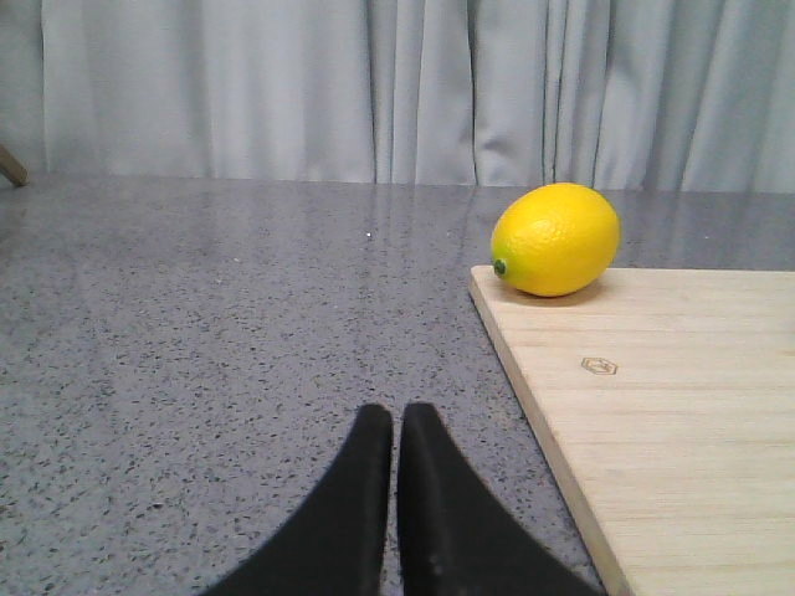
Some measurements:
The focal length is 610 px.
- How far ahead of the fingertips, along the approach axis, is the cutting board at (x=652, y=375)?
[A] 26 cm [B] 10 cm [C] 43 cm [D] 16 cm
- D
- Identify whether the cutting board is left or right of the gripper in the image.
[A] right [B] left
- A
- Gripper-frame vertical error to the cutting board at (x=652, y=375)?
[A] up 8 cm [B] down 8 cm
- B
